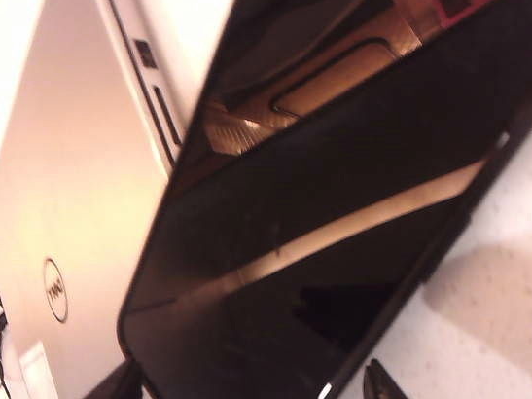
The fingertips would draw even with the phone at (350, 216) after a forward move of 0.030 meters.
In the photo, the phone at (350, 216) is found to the right of the gripper.
